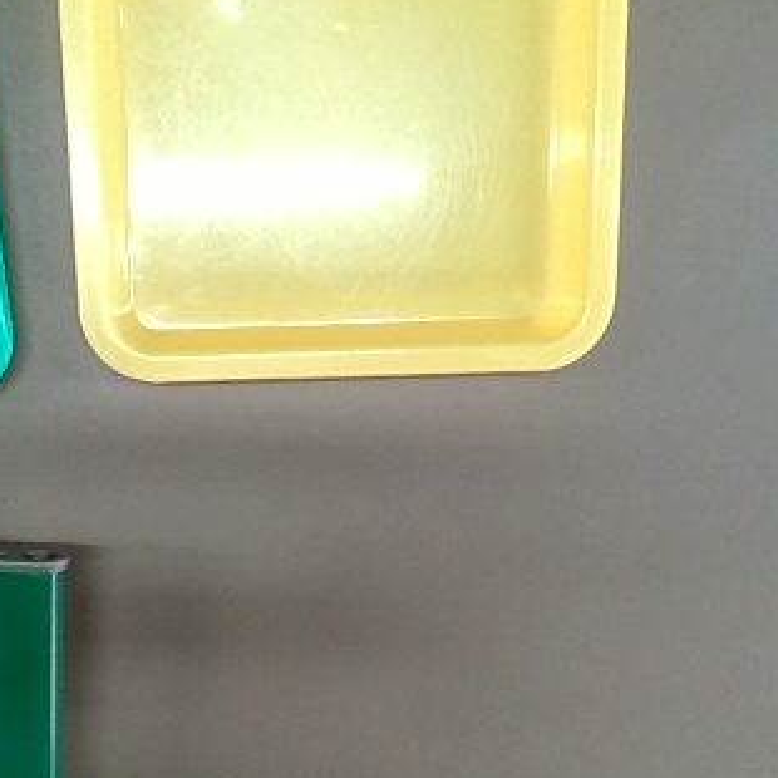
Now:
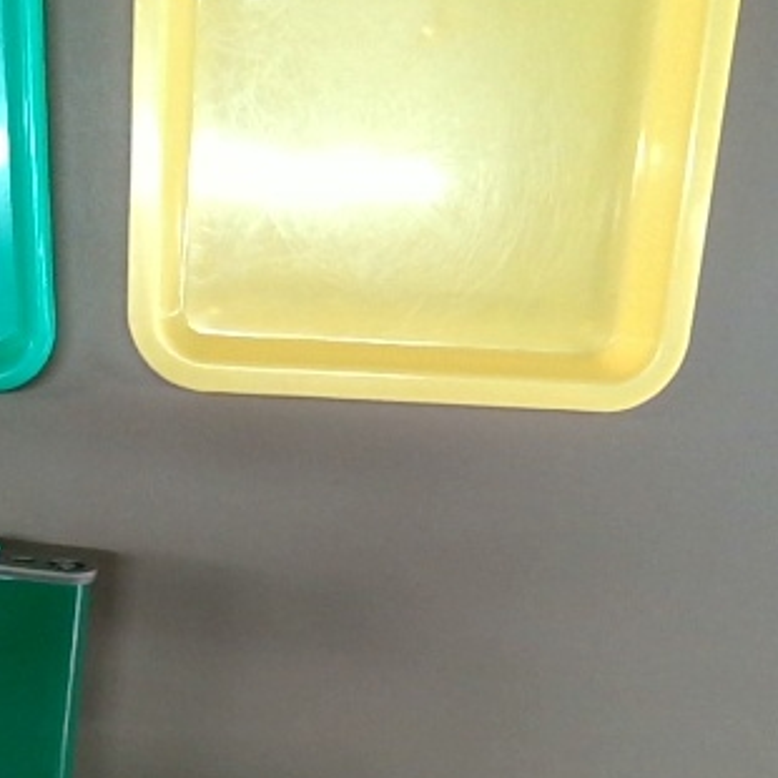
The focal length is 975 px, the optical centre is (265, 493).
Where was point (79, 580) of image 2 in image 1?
[52, 569]
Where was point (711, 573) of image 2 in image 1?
[664, 520]
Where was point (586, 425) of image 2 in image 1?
[528, 387]
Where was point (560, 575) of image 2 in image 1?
[519, 534]
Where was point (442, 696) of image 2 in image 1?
[416, 660]
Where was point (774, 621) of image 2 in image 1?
[730, 562]
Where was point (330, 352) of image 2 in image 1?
[275, 337]
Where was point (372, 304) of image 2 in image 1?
[312, 288]
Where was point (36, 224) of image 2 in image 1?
out of view
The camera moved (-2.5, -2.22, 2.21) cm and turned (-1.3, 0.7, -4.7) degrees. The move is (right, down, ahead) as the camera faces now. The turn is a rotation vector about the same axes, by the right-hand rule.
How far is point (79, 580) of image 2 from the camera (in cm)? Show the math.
In image 1: (52, 569)
Lens distortion: small
With the camera's turn undone = (52, 569) rotated by (1.3, -0.7, 4.7) degrees = (35, 529)
Disparity in y = 529 - 580 = -51 px
Pixels from centre = 529 - 493 = 36 px
Depth = (focal length × move down - pixels from centre × move ahead) / disparity = (975 × (-2.22) - 36 × 2.21) / (-51) = (-2164.5 - 79.56) / (-51) = -2244.06 / (-51) = 44.0 cm
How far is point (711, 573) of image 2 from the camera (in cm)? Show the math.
In image 1: (664, 520)
Lens distortion: small
With the camera's turn undone = (664, 520) rotated by (1.3, -0.7, 4.7) degrees = (647, 530)
Disparity in x = 647 - 711 = -64 px
Pixels from centre = 647 - 265 = 382 px
Depth = (focal length × move right - pixels from centre × move ahead) / disparity = (975 × (-2.5) - 382 × 2.21) / (-64) = (-2437.5 - 844.22) / (-64) = -3281.72 / (-64) = 51.3 cm
